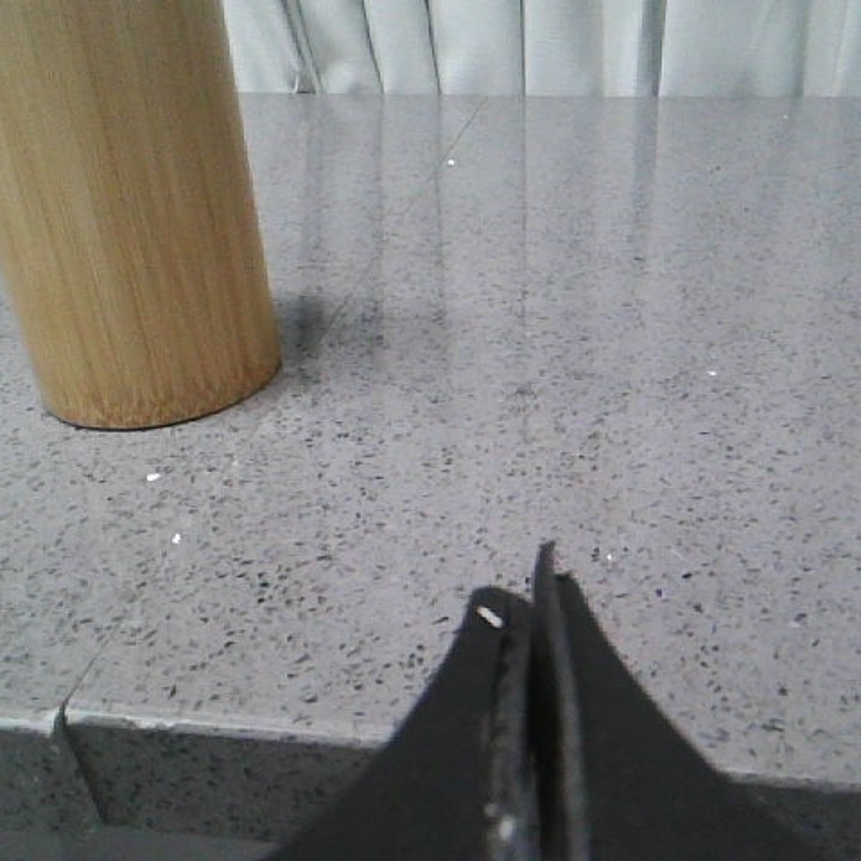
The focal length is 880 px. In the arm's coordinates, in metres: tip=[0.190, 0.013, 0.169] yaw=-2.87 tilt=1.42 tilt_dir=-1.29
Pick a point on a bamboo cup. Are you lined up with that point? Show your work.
Bamboo cup: pixel (124, 216)
Where the gripper would land if lowered vertically: below the picture
Error right in the picture ≈ -0.112 m
Error up in the picture ≈ 0.160 m
Picture right, in the arm's axes = (cos(yaw), sin(yaw)) = (cos(-2.87), sin(-2.87)) = (-0.963, -0.268)
Picture up, in the arm's axes = (-sin(yaw), cos(yaw)) = (0.268, -0.963)
Move = error right × picture right + error up × picture up = -0.112 × (-0.963, -0.268) + 0.160 × (0.268, -0.963) = (0.151, -0.124) m
Target = tip + move = (0.190, 0.013) + (0.151, -0.124) = (0.341, -0.111) m
Length of the move = √(0.151² + (-0.124)²) = 0.195 m
Lined up (within 0.02 m)? 0.195 ≥ 0.02, so no
